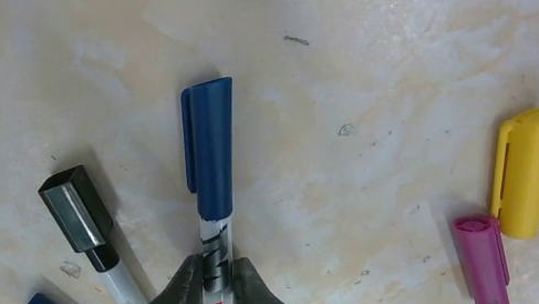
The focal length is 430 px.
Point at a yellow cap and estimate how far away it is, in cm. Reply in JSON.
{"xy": [527, 141], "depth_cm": 12.5}
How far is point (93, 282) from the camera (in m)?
0.15
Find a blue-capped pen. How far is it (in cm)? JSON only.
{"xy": [205, 101], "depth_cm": 11.7}
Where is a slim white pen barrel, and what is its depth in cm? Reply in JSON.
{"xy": [217, 257], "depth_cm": 14.2}
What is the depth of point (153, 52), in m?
0.12
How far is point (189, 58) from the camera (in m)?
0.12
